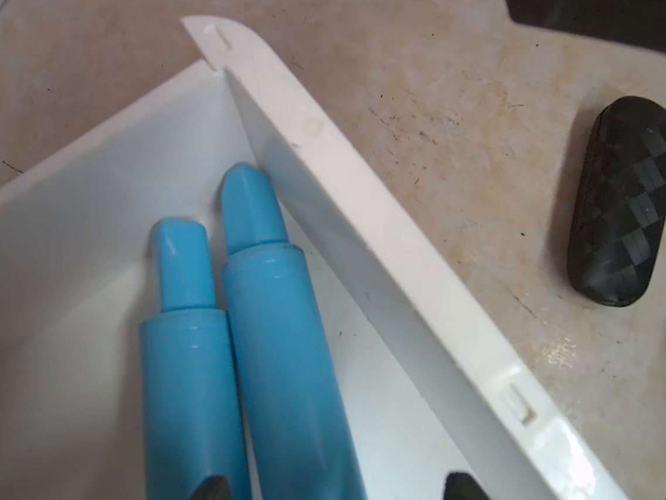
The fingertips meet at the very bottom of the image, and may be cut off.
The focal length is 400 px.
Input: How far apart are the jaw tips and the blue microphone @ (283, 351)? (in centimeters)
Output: around 4.5 cm
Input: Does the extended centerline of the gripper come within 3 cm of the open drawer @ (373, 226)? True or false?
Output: false
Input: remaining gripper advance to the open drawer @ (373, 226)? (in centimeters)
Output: around 3.7 cm
